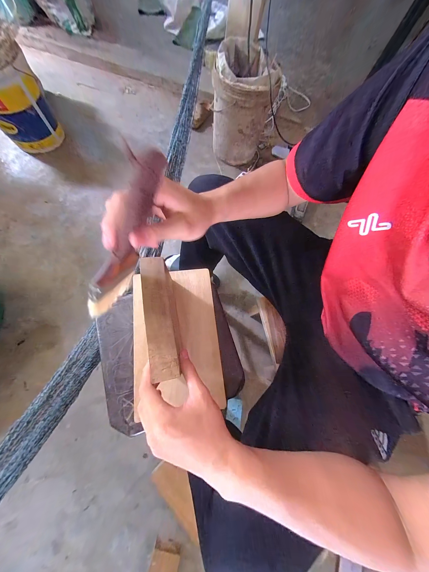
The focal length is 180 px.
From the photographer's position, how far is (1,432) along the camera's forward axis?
25.43 inches

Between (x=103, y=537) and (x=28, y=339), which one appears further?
(x=28, y=339)

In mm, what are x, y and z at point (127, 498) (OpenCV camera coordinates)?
(-302, 742, 633)

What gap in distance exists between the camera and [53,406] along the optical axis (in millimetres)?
436

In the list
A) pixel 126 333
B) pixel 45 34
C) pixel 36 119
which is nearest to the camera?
pixel 126 333

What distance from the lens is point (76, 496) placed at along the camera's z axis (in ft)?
2.024

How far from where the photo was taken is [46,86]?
3.862 ft

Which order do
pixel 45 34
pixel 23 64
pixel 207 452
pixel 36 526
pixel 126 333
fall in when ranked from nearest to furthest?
1. pixel 207 452
2. pixel 126 333
3. pixel 36 526
4. pixel 23 64
5. pixel 45 34

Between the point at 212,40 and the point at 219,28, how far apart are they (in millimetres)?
179

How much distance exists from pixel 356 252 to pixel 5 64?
1495 mm

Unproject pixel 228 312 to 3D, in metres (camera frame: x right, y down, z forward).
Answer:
(0.064, 0.121, 0.837)

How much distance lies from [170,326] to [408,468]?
771mm

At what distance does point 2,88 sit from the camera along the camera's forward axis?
0.791m

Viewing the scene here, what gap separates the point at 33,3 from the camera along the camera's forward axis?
4.088ft

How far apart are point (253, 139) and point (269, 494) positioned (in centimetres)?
128.6

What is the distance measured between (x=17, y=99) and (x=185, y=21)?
1317 millimetres

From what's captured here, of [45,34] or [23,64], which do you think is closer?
[23,64]

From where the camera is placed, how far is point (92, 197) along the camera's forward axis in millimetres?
961

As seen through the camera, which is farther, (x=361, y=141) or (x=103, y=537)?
(x=103, y=537)

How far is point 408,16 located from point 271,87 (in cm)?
41.9

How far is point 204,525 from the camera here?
272mm

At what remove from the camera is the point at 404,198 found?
0.194 meters

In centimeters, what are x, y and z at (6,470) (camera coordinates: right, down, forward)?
(-41.5, 36.8, 36.2)
